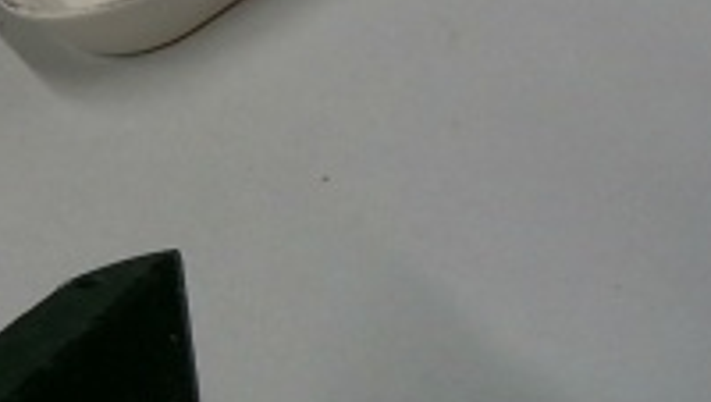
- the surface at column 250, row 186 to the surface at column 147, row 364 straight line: 7.8 centimeters
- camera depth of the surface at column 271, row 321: 13.8 centimeters
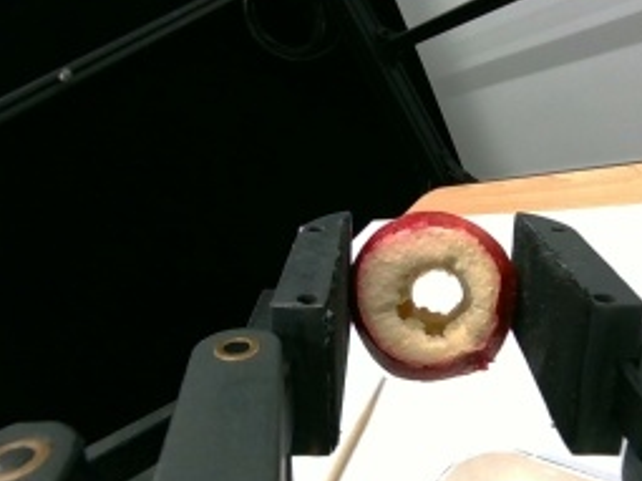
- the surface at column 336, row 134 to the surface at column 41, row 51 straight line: 75.2 centimeters
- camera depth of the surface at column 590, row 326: 6.8 centimeters
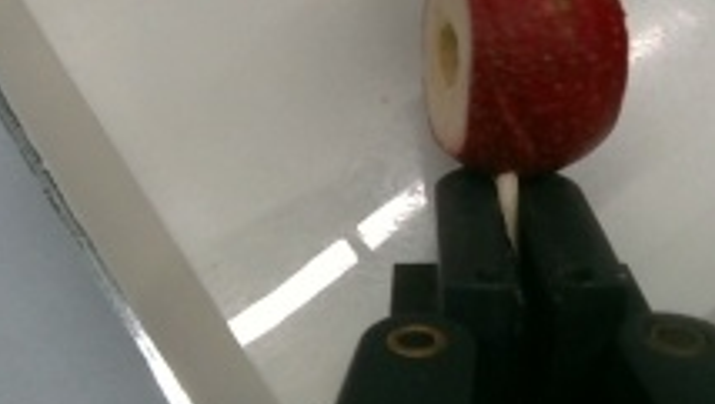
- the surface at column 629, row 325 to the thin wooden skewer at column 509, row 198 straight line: 2.4 centimeters
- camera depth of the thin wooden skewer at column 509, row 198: 8.9 centimeters
